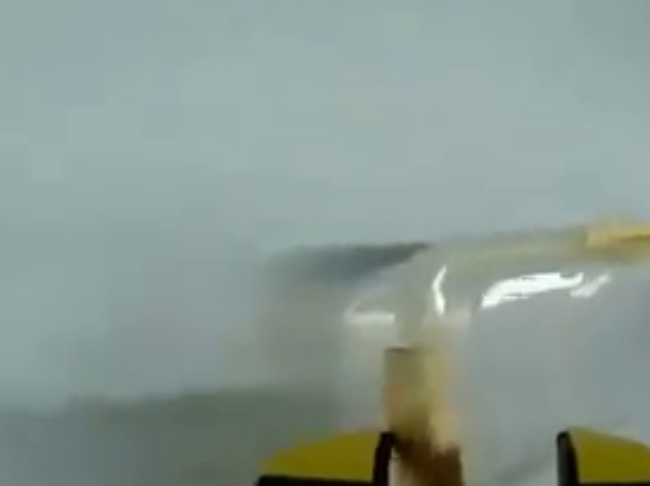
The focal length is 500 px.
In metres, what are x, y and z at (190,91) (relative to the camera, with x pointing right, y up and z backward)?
(-0.050, 0.052, -0.170)

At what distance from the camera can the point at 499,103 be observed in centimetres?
22.4

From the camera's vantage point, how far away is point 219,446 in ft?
0.523

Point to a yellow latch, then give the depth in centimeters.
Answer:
[425, 444], 10.8 centimeters

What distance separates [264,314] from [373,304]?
42mm

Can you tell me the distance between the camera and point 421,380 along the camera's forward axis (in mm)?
111

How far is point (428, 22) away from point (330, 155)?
84 millimetres

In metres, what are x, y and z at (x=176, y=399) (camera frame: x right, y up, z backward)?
(-0.052, -0.051, -0.157)

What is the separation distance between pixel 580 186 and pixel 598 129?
4.4 cm

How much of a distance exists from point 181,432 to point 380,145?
0.131 m

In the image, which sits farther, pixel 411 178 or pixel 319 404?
pixel 411 178

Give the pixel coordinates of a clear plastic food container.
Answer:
[544, 349]

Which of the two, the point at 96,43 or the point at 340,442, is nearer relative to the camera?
the point at 340,442

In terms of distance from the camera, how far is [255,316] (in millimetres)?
171

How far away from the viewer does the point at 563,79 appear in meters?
0.245

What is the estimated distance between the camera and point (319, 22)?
0.191 m

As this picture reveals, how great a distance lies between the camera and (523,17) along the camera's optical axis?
0.238 m

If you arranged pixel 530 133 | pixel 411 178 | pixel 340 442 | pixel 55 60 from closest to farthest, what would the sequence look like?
pixel 340 442 < pixel 55 60 < pixel 411 178 < pixel 530 133

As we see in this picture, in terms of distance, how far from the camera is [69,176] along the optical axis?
152mm
